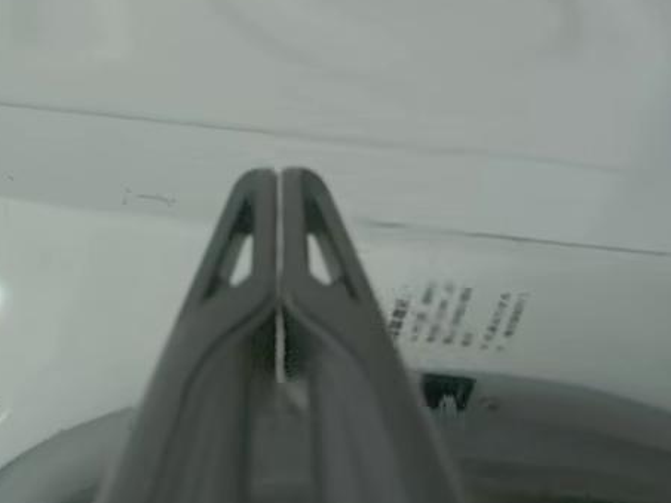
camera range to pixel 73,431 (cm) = 30
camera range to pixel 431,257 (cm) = 26
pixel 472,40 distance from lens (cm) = 39
